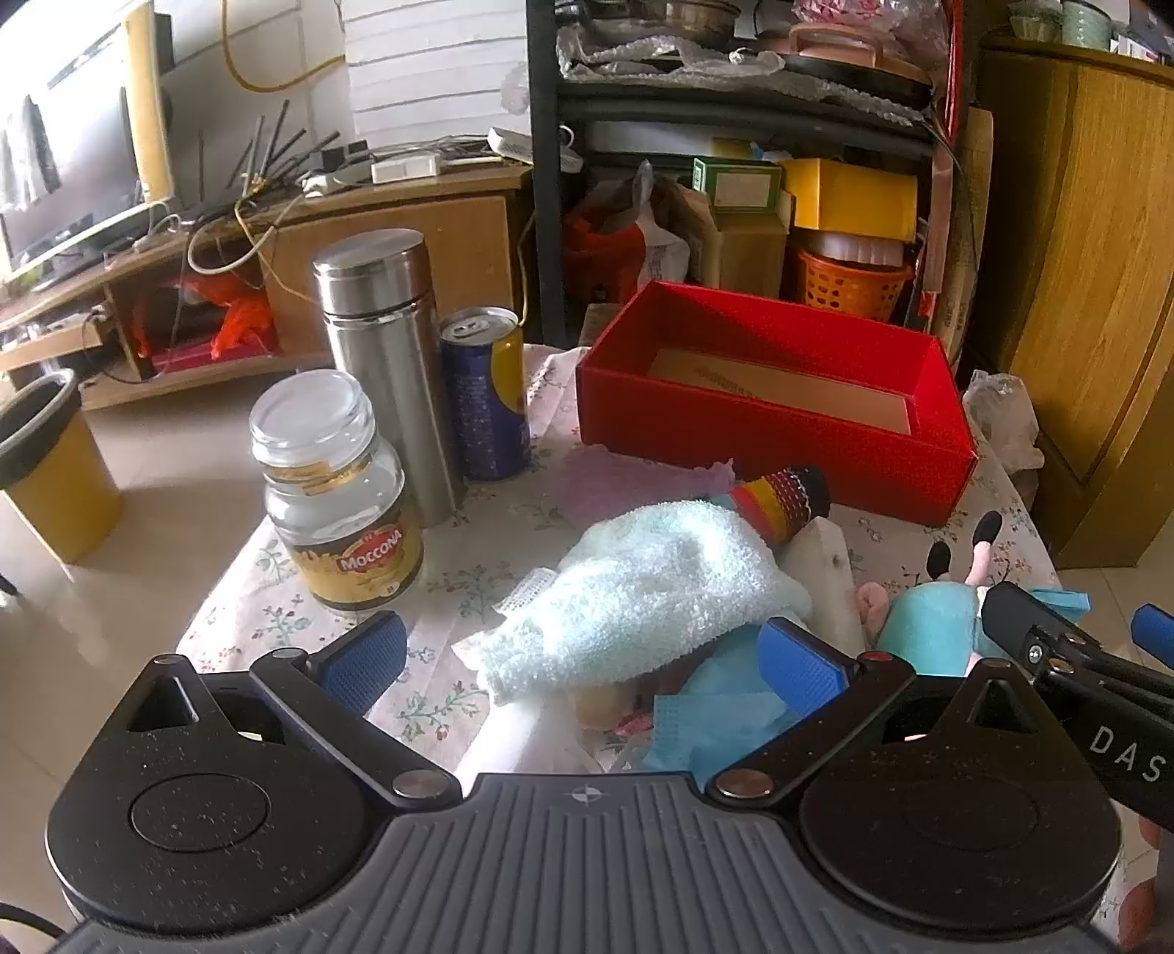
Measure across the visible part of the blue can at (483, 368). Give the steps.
True span ~ 11.8 cm
Edges: (477, 307), (495, 481)
Span in pixels = sqrt((495 - 477)**2 + (481 - 307)**2) = 175 px
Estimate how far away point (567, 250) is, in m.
0.721
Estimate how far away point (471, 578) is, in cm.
32.1
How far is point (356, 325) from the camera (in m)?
0.249
